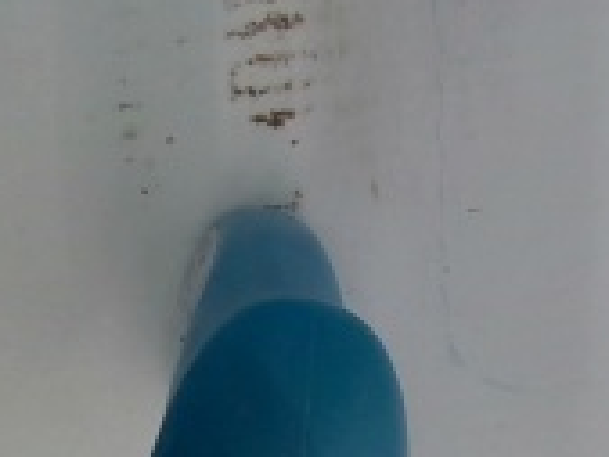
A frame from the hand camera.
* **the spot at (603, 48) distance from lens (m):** 0.304
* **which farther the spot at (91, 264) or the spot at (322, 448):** spot at (91, 264)
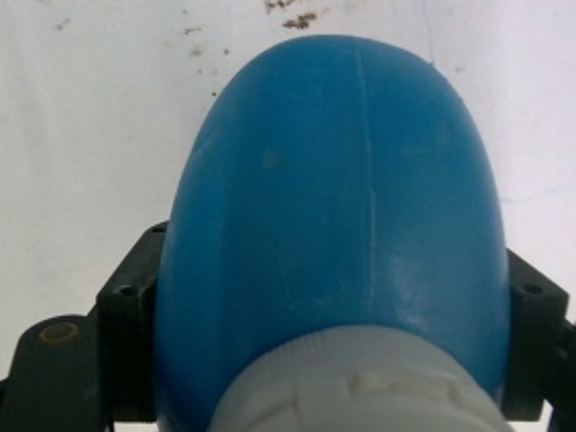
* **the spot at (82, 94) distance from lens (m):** 0.220
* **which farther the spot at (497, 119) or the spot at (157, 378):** spot at (497, 119)
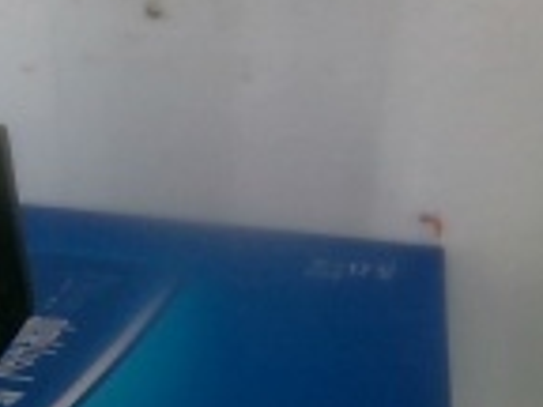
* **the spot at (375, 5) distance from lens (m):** 0.292
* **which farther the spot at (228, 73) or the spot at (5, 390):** spot at (228, 73)
